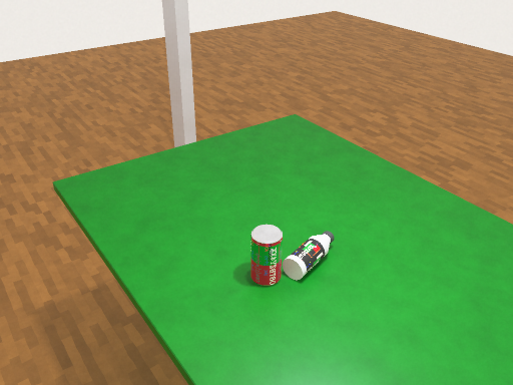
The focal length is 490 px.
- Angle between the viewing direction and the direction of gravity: 59 degrees
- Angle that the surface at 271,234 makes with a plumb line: 90 degrees
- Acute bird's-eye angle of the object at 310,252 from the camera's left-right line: 52 degrees
